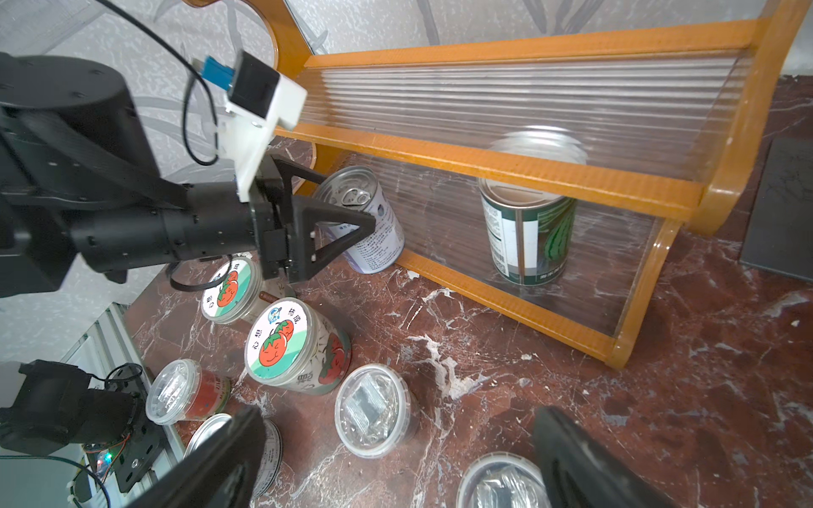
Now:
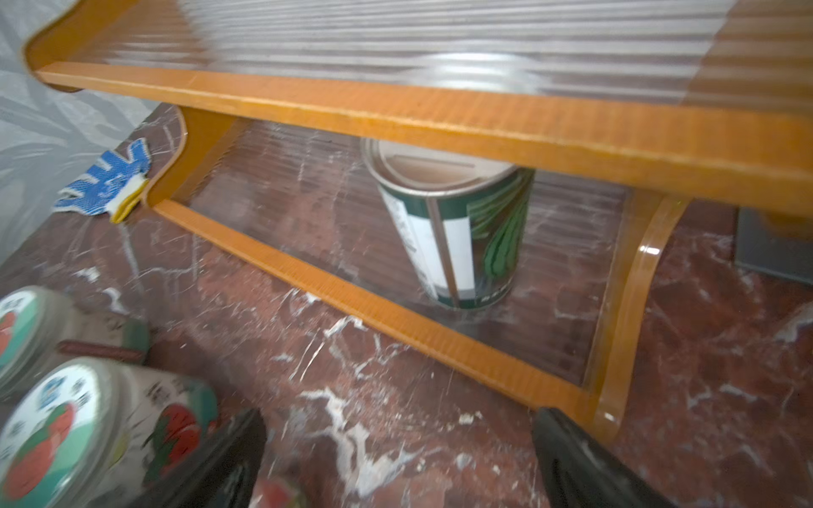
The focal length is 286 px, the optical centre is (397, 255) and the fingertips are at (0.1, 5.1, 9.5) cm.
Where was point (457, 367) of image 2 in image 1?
[521, 320]
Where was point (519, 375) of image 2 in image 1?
[565, 326]
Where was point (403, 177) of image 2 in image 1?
[501, 198]
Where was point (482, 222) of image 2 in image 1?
[545, 223]
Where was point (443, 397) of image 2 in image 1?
[510, 343]
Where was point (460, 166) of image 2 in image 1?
[534, 193]
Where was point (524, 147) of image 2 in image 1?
[568, 189]
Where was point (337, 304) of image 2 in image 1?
[435, 278]
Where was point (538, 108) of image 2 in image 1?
[576, 171]
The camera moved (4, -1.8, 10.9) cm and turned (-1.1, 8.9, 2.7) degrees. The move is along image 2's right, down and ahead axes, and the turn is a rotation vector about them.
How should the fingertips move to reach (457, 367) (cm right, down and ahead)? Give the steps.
Same point in image 1: (521, 320)
Lens distortion: small
Corrected for the turn = (521, 320) rotated by (1.1, -8.9, -2.7) degrees = (473, 306)
Parallax in y = 306 - 367 = -61 px
Pixels from centre = 306 - 255 = 51 px
Depth = (focal length * move down - pixels from centre * move ahead) / parallax = (286 * (-1.8) - 51 * 10.9) / (-61) = (-514.8 - 555.9) / (-61) = -1070.7 / (-61) = 17.6 cm
Right of the camera ~ 3.7 cm
Down from the camera ~ 6.4 cm
Offset = (right, down, depth) - fingertips = (3.7, 6.4, 17.6) - (0.1, 5.1, 9.5) = (3.6, 1.3, 8.1) cm
Between the fingers? no
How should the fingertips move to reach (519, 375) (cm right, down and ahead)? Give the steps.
Same point in image 1: (565, 326)
Lens distortion: small
Corrected for the turn = (565, 326) rotated by (1.1, -8.9, -2.7) degrees = (512, 309)
Parallax in y = 309 - 375 = -66 px
Pixels from centre = 309 - 255 = 54 px
Depth = (focal length * move down - pixels from centre * move ahead) / parallax = (286 * (-1.8) - 54 * 10.9) / (-66) = (-514.8 - 588.6) / (-66) = -1103.4 / (-66) = 16.7 cm
Right of the camera ~ 7.2 cm
Down from the camera ~ 6.5 cm
Offset = (right, down, depth) - fingertips = (7.2, 6.5, 16.7) - (0.1, 5.1, 9.5) = (7.1, 1.4, 7.2) cm
Between the fingers? no
